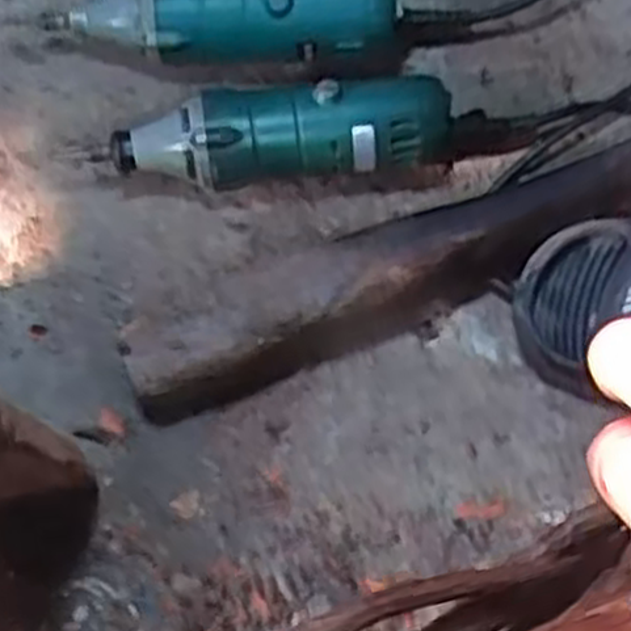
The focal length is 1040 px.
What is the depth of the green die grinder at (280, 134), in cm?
60.6
